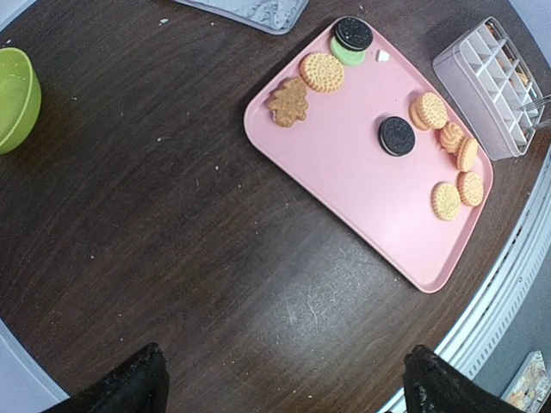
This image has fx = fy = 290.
Input: If this photo were rotated 180 degrees, would the black cookie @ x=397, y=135 end up left of centre?
Output: Yes
Input: Swiping the black cookie away from the gripper: left or right, from the camera's view?
Output: Right
